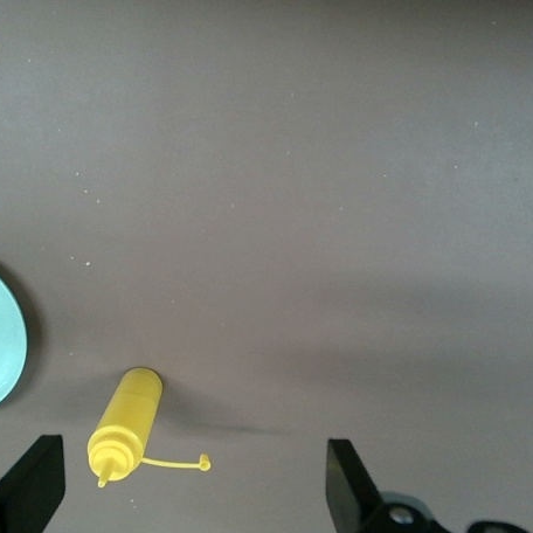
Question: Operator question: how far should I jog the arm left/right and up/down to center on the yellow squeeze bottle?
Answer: Slide 8.3 cm to the left and 10.3 cm down.

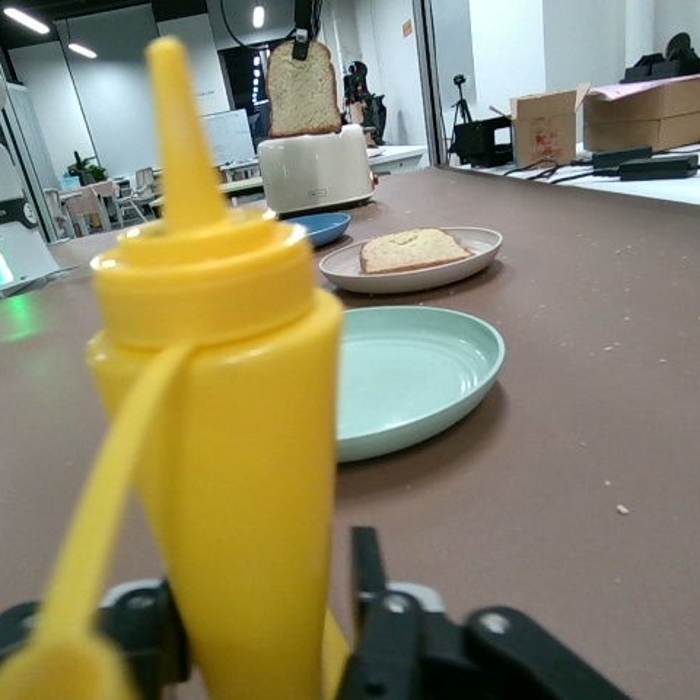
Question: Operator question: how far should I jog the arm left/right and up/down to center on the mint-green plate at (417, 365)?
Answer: Slide 7.7 cm to the right and 2.6 cm up.

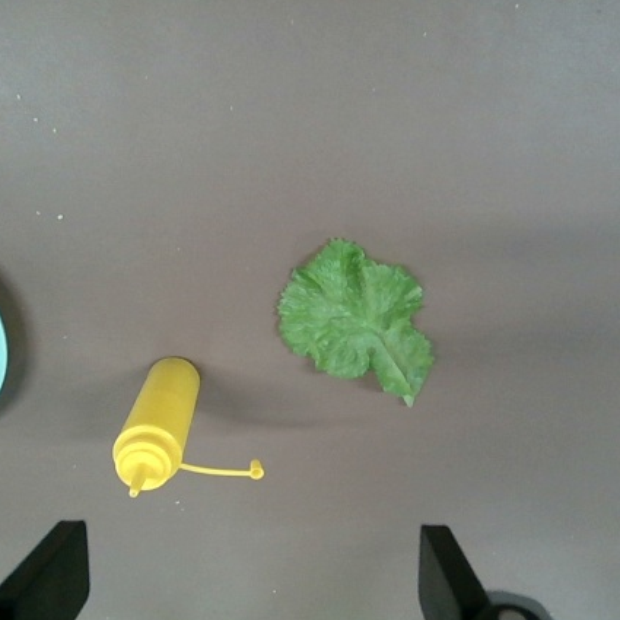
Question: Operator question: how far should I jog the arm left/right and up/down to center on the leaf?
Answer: Slide 5.7 cm to the right and 4.3 cm up.

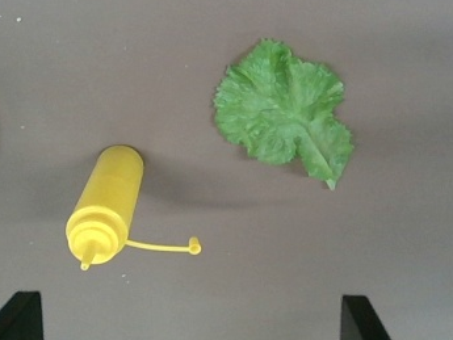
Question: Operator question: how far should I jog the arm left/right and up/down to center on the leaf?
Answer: Slide 6.0 cm to the right and 4.3 cm up.

